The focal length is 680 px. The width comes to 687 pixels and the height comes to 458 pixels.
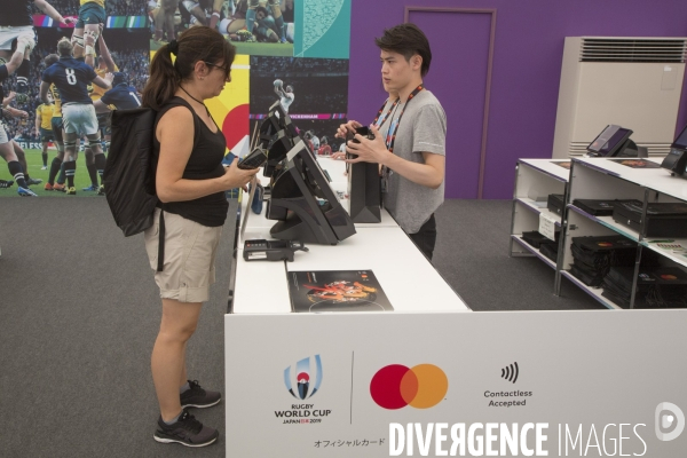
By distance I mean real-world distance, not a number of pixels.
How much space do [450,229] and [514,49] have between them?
6.66 ft

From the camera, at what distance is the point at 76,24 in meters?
6.20

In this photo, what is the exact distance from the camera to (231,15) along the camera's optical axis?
631 cm

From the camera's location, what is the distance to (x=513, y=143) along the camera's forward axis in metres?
6.85

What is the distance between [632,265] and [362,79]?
3403mm

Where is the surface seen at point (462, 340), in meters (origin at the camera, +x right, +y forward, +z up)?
(0.33, 1.91, -0.31)

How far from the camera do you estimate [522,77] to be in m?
6.68

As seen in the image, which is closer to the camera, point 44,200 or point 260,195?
point 260,195

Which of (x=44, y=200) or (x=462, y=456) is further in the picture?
(x=44, y=200)

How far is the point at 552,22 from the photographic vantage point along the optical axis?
6594 millimetres

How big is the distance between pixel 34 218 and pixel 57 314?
2.32 metres

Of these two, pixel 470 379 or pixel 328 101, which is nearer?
pixel 470 379

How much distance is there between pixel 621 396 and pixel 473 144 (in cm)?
506

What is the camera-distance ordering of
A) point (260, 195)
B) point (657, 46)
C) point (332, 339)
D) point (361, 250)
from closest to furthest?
point (332, 339)
point (361, 250)
point (260, 195)
point (657, 46)

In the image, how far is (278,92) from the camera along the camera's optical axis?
256 inches

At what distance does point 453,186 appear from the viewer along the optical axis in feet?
22.7

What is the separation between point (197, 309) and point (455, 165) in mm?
4813

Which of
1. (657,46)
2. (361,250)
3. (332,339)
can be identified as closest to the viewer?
(332,339)

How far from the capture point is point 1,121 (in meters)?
6.30

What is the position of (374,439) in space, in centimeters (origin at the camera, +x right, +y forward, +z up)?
(9, 195, -60)

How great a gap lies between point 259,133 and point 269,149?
1.46ft

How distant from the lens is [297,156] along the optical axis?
2490 millimetres

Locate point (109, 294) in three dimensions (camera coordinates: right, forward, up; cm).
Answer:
(-142, 414, -40)
